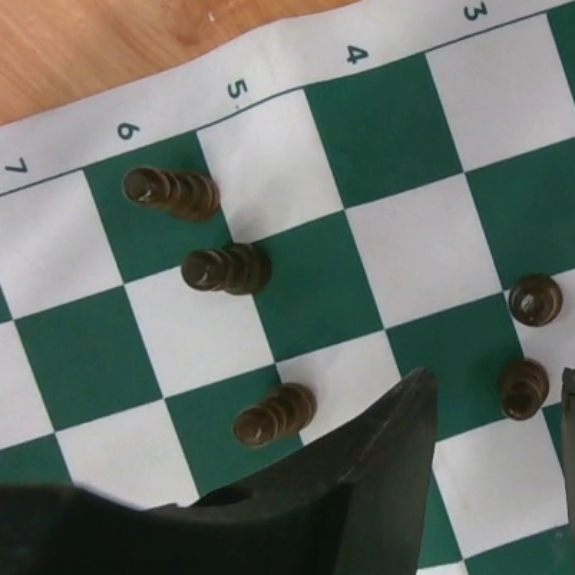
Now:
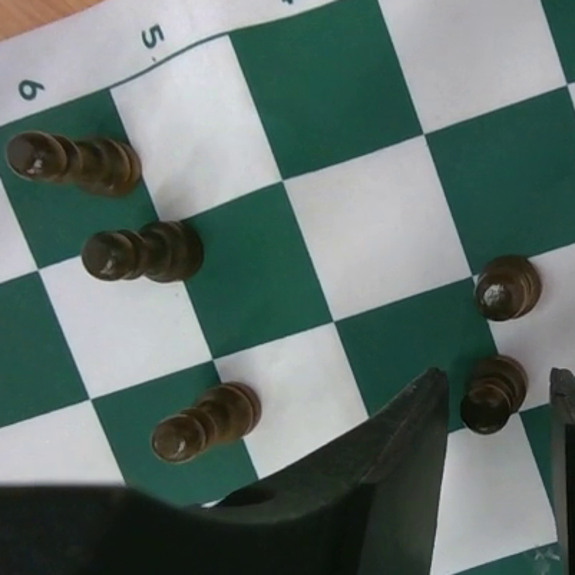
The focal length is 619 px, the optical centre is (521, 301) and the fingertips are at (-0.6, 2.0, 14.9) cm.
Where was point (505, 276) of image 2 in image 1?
[537, 288]
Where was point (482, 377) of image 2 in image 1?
[514, 374]
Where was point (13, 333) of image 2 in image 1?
[98, 340]
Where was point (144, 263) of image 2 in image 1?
[229, 276]
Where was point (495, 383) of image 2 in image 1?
[528, 378]
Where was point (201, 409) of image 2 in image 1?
[271, 403]
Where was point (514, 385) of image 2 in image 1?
[540, 381]
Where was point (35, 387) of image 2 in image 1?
[114, 388]
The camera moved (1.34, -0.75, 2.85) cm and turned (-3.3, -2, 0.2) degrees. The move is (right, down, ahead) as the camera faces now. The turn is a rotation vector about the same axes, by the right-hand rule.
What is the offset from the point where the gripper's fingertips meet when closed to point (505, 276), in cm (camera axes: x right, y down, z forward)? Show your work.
Same point in image 1: (537, 288)
Lens distortion: small
Without the rotation = (537, 288) rotated by (3.3, 2, -0.2) degrees = (559, 252)
Disparity in x = 559 − 505 = 54 px
Pixels from centre = 559 − 521 = 38 px
Depth = (focal length × move right − pixels from centre × move ahead) ÷ disparity = (619 × 1.34 − 38 × 2.85) ÷ 54 = (829.46 − 108.3) ÷ 54 = 721.16 ÷ 54 = 13.4 cm
Right of the camera = (x − centre x) × depth ÷ focal length = (505 − 521) × 13.4 ÷ 619 = -0.3 cm
Down from the camera = (y − centre y) × depth ÷ focal length = (276 − 301) × 13.4 ÷ 619 = -0.5 cm
From the fingertips = (right, down, depth) − fingertips = (-0.3, -0.5, 13.4) − (-0.6, 2.0, 14.9) = (0.3, -2.5, -1.5) cm
Would the fingertips close on that exact spot? no
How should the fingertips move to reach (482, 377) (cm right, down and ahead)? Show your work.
Same point in image 1: (514, 374)
Lens distortion: small
Without the rotation = (514, 374) rotated by (3.3, 2, -0.2) degrees = (536, 338)
Disparity in x = 536 − 482 = 54 px
Pixels from centre = 536 − 521 = 15 px
Depth = (focal length × move right − pixels from centre × move ahead) ÷ disparity = (619 × 1.34 − 15 × 2.85) ÷ 54 = (829.46 − 42.75) ÷ 54 = 786.71 ÷ 54 = 14.6 cm
Right of the camera = (x − centre x) × depth ÷ focal length = (482 − 521) × 14.6 ÷ 619 = -0.9 cm
Down from the camera = (y − centre y) × depth ÷ focal length = (377 − 301) × 14.6 ÷ 619 = 1.8 cm
From the fingertips = (right, down, depth) − fingertips = (-0.9, 1.8, 14.6) − (-0.6, 2.0, 14.9) = (-0.3, -0.2, -0.3) cm
Would the fingertips close on that exact spot? yes
